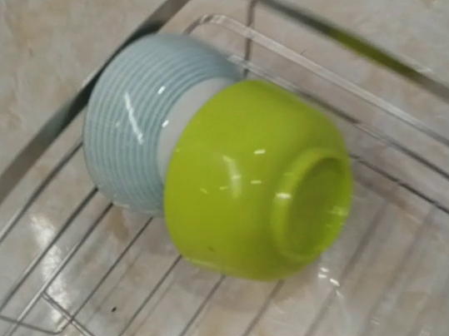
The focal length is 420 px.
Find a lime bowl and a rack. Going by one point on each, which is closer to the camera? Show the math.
Lime bowl: at (258, 183), depth ≈ 18.4 cm
Rack: at (426, 270), depth ≈ 27.4 cm
Depths: 18.4 < 27.4
Closer to the camera: lime bowl
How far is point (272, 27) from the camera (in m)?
0.363
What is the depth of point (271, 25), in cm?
36.5
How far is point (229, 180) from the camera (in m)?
0.184
